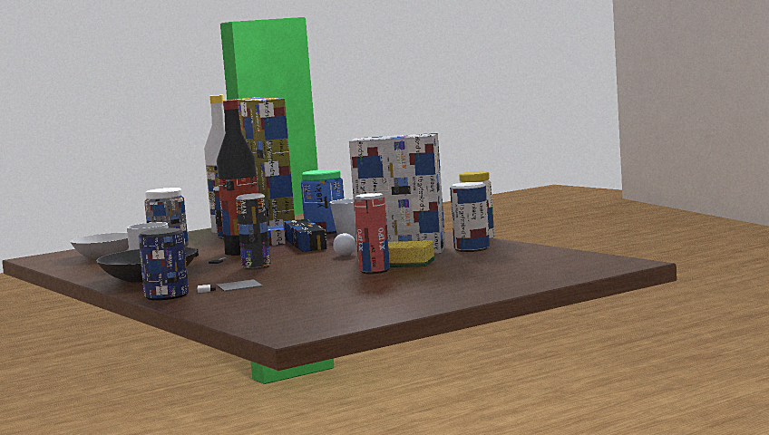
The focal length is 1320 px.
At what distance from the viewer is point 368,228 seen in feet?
7.39

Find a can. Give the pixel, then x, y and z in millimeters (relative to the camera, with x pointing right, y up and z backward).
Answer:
(253, 231), at (-237, -25, -2387)

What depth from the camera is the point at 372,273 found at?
2.26m

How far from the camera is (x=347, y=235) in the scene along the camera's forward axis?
246.3 centimetres

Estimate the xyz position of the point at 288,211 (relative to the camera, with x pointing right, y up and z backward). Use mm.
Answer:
(-209, 13, -2887)

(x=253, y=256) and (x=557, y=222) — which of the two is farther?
(x=557, y=222)

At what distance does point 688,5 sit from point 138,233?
5077mm

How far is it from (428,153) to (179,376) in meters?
2.23

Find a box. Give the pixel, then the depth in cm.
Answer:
(269,154), 285.7 cm

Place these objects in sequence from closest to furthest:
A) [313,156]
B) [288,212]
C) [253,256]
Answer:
[253,256], [288,212], [313,156]

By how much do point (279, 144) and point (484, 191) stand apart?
61.9cm

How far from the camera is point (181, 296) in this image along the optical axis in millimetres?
2184

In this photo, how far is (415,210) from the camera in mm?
2421

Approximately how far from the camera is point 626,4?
300.34 inches

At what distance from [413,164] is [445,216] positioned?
5.35 meters

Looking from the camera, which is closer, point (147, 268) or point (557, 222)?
point (147, 268)

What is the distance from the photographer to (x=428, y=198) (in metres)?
2.41

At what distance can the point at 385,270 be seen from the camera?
227.0 centimetres

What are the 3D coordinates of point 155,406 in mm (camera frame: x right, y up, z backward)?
(-702, -580, -4045)
